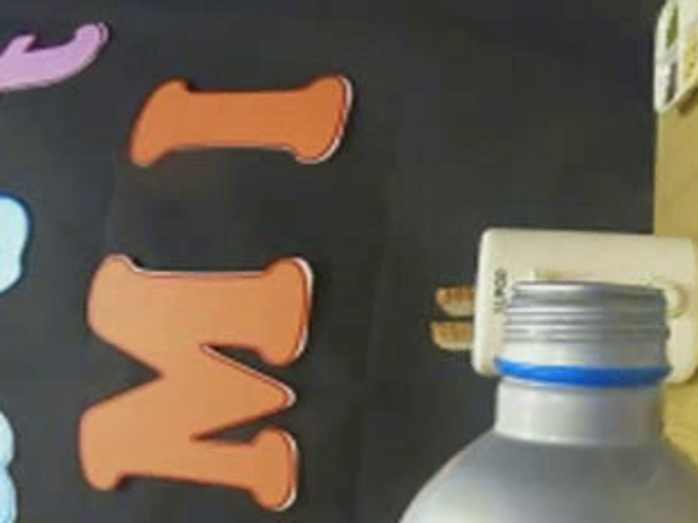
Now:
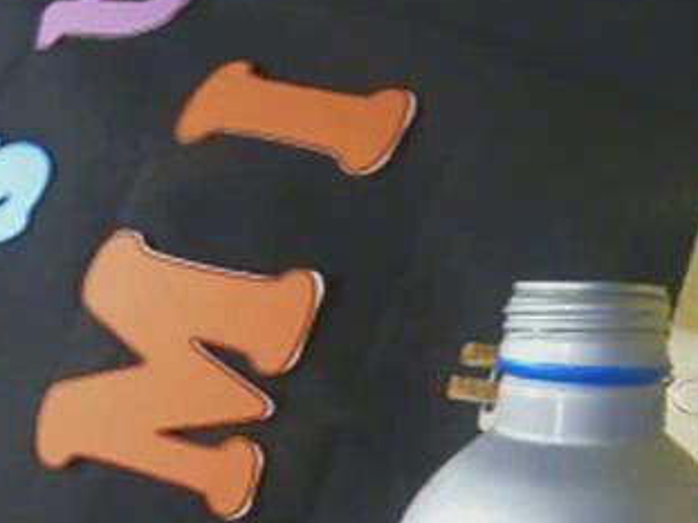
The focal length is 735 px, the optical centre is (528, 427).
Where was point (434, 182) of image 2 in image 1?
[389, 155]
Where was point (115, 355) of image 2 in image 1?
[135, 374]
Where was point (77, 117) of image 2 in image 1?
[36, 163]
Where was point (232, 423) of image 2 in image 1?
[259, 416]
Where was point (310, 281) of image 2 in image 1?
[297, 269]
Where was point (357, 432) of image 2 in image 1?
[378, 401]
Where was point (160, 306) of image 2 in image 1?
[163, 320]
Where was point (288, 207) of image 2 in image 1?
[257, 204]
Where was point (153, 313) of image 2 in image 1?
[159, 327]
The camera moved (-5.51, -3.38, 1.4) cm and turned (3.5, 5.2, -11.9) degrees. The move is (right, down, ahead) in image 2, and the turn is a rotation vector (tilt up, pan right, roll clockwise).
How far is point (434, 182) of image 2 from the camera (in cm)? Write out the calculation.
Match in image 1: (389, 155)
Lens distortion: too large to triangulate
Depth by eye ≈ 78.3 cm
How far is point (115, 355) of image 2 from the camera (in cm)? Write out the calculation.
Match in image 1: (135, 374)
Lens distortion: too large to triangulate
Depth by eye ≈ 77.2 cm
